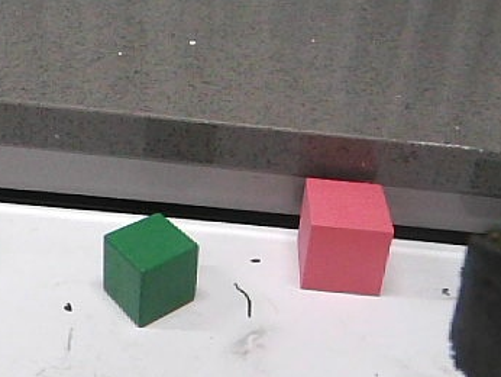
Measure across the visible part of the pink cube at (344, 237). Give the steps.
Real size ~ 8.0 cm
Endpoints: (340, 290), (350, 183)
Size in the image = sqrt((350 - 340)**2 + (290 - 183)**2) = 107 px
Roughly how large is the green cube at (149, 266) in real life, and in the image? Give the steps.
Real size ~ 7.5 cm
Endpoints: (105, 290), (196, 242)
Size in the image = sqrt((196 - 105)**2 + (290 - 242)**2) = 103 px
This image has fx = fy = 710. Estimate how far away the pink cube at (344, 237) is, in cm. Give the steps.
Depth = focal length * real size / size in the image = 710 * 8.0 / 107 = 53.1 cm
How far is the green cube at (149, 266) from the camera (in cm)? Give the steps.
Depth = focal length * real size / size in the image = 710 * 7.5 / 103 = 51.7 cm
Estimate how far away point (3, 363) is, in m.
0.447
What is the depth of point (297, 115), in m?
0.574
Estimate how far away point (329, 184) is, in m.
0.547
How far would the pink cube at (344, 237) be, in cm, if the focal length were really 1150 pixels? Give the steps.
Depth = focal length * real size / size in the image = 1150 * 8.0 / 107 = 86.0 cm
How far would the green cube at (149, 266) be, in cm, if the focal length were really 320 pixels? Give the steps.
Depth = focal length * real size / size in the image = 320 * 7.5 / 103 = 23.3 cm
